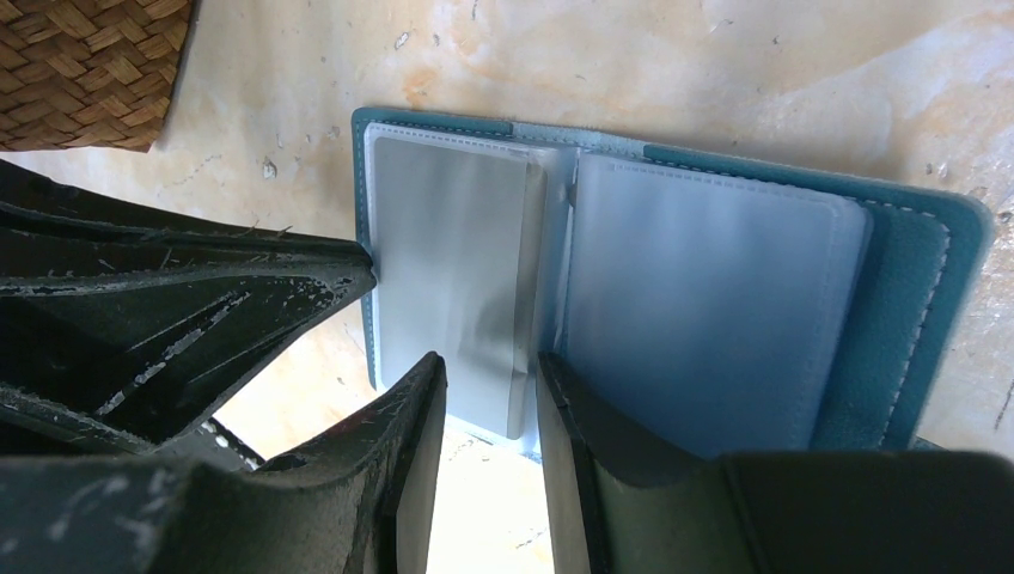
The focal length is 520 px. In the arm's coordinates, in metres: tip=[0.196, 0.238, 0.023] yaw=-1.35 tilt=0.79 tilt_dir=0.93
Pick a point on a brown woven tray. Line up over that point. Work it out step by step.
Brown woven tray: at (90, 50)
Where the gripper would land: (497, 359)
Error right in the image ≈ -0.154 m
Error up in the image ≈ 0.090 m
Image right, in the arm's axes = (cos(yaw), sin(yaw)) = (cos(-1.35), sin(-1.35)) = (0.219, -0.976)
Image up, in the arm's axes = (-sin(yaw), cos(yaw)) = (0.976, 0.219)
Move = error right × image right + error up × image up = -0.154 × (0.219, -0.976) + 0.090 × (0.976, 0.219) = (0.054, 0.170) m
Target = tip + move = (0.196, 0.238) + (0.054, 0.170) = (0.250, 0.408) m
Distance to move = √(0.054² + 0.170²) = 0.178 m
Lined up before moving (within 0.02 m)? 0.178 ≥ 0.02, so no
